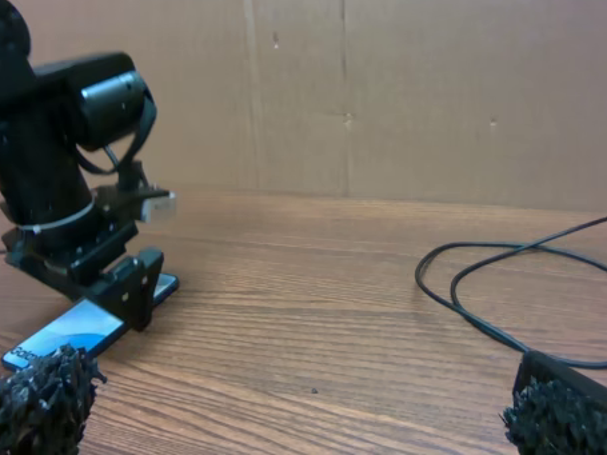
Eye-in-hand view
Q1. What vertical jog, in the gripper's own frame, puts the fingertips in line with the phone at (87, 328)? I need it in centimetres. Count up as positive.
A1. -19.0

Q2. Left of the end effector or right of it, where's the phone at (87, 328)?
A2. left

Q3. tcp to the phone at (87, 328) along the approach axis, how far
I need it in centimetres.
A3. 24.3

